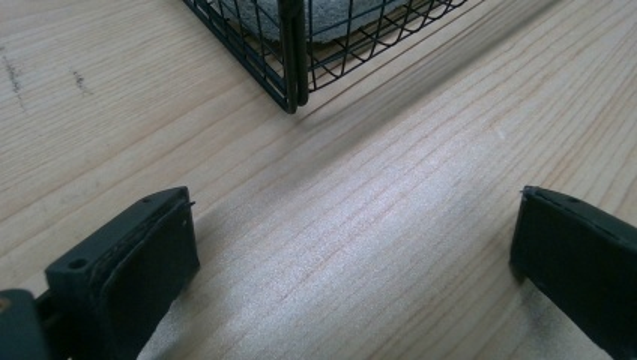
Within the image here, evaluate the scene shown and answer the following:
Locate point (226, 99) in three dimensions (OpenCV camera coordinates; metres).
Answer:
(-0.037, -0.032, 0.129)

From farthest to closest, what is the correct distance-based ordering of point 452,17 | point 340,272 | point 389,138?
1. point 452,17
2. point 389,138
3. point 340,272

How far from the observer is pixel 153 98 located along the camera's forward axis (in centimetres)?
13.0

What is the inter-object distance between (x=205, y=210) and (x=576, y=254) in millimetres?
100

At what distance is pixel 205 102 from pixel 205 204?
1.74 inches

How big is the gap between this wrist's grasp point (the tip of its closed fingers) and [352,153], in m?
0.017

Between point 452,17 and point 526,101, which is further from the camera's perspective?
point 452,17

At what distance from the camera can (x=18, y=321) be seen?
45 mm

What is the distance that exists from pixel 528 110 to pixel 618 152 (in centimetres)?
3.2

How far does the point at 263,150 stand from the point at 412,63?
72 mm

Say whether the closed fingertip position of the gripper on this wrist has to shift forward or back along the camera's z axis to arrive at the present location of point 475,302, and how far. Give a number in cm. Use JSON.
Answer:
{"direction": "back", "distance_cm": 2.0}

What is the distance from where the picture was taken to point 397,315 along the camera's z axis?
92 mm

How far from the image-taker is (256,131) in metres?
0.121

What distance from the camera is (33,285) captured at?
0.097 metres

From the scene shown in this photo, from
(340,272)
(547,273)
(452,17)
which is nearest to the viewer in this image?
(547,273)

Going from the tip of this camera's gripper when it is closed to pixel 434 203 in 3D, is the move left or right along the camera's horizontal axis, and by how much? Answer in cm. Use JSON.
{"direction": "right", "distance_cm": 2.9}

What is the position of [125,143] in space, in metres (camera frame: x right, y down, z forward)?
(-0.071, -0.014, 0.120)

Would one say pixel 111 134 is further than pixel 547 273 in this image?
Yes

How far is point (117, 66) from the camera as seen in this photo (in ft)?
0.452

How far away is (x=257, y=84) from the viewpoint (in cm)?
13.2

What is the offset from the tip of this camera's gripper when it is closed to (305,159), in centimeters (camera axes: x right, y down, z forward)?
(-1.4, -1.5, 0.2)

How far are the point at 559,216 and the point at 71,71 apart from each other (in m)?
0.180

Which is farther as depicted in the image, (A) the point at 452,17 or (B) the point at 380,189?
(A) the point at 452,17

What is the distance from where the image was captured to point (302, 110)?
0.126 metres

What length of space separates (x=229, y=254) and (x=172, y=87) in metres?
0.075

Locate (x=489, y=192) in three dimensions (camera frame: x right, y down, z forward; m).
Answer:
(0.057, 0.004, 0.109)

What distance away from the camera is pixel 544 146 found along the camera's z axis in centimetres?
11.7
